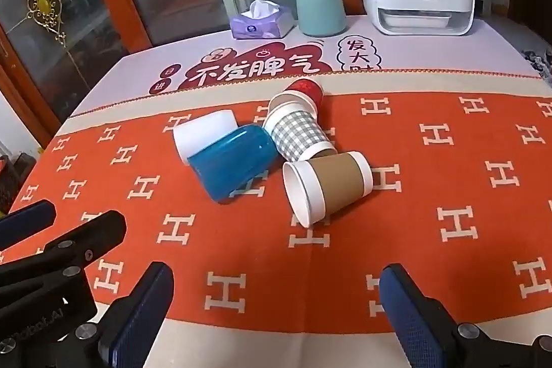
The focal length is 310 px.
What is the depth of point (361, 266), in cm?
31.8
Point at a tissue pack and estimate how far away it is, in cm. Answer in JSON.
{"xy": [266, 18], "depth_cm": 68.9}
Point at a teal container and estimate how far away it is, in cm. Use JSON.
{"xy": [319, 5], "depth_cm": 60.9}
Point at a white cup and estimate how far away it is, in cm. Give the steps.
Position in the image: (196, 135)
Edge pixels: (176, 147), (237, 125)
Size in the image = sqrt((237 - 176)**2 + (147 - 125)**2) = 65 px
Real size ~ 9.4 cm
Distance = focal length * real size / size in the image = 310 * 9.4 / 65 = 44.8 cm
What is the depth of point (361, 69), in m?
0.556
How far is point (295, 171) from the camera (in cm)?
32.0
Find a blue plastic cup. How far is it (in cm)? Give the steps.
Position in the image: (244, 153)
Edge pixels: (200, 182), (271, 138)
Size in the image = sqrt((271 - 200)**2 + (182 - 138)**2) = 84 px
Real size ~ 10.9 cm
Distance = focal length * real size / size in the image = 310 * 10.9 / 84 = 40.2 cm
